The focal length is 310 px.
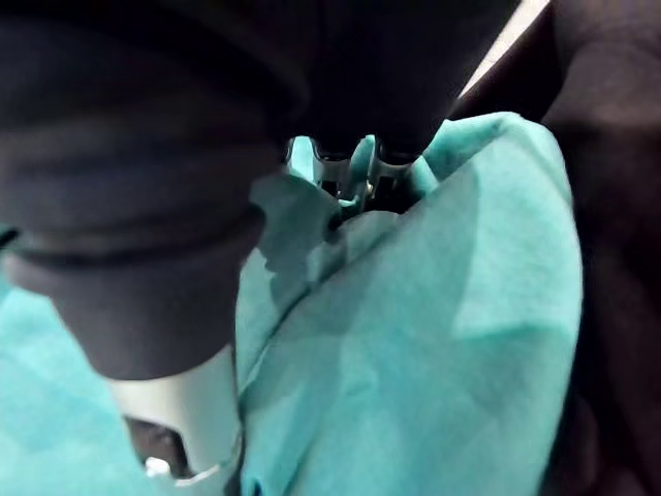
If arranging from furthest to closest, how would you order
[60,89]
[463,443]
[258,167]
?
[463,443]
[258,167]
[60,89]

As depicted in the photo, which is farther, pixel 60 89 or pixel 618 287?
pixel 618 287

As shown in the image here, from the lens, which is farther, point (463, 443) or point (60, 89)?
point (463, 443)

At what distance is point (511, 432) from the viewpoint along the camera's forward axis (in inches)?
3.06

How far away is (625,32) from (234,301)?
0.145m

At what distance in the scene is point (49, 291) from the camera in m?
0.048

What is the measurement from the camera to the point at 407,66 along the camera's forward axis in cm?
6.5

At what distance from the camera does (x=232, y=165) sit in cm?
5.0

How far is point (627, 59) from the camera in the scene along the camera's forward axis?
0.096 m

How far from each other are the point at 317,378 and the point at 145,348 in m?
0.045

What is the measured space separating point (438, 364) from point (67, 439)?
113mm

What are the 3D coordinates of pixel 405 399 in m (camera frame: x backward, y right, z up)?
(-0.082, 0.022, -0.036)

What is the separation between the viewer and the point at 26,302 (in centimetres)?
10.7

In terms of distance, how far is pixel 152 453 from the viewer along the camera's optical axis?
6.9cm

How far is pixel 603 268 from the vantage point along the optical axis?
0.094 metres

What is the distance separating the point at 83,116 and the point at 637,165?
134 millimetres

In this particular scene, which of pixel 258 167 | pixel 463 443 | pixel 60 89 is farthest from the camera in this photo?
pixel 463 443

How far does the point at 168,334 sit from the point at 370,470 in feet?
0.193

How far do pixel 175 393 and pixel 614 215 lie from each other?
0.130 meters

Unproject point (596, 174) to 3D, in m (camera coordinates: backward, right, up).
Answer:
(-0.100, 0.089, 0.028)

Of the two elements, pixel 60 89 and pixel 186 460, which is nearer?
pixel 60 89

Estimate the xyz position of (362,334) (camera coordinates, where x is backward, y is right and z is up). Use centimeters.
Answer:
(-8.7, 1.1, -2.0)

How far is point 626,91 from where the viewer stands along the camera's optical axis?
9.5cm
